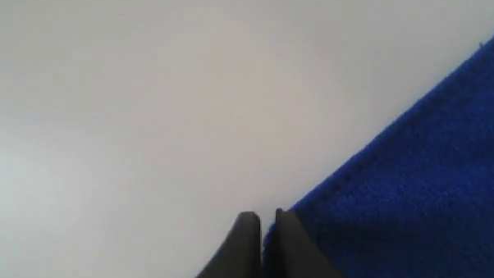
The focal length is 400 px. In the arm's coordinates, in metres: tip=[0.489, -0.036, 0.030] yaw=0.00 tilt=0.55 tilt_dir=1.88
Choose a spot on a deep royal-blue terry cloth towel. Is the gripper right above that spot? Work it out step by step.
Deep royal-blue terry cloth towel: pixel (418, 219)
Where the gripper would land: (274, 236)
Offset right in the picture ≈ 0.044 m
Offset up in the picture ≈ 0.007 m
Picture right, in the arm's axes = (cos(yaw), sin(yaw)) = (cos(0.00), sin(0.00)) = (1.000, 0.000)
Picture up, in the arm's axes = (-sin(yaw), cos(yaw)) = (0.000, 1.000)
Move = offset right × picture right + offset up × picture up = 0.044 × (1.000, 0.000) + 0.007 × (0.000, 1.000) = (0.044, 0.007) m
Target = tip + move = (0.489, -0.036) + (0.044, 0.007) = (0.533, -0.029) m
Distance to move = √(0.044² + 0.007²) = 0.045 m
Lined up (within 0.02 m)? 0.045 ≥ 0.02, so no
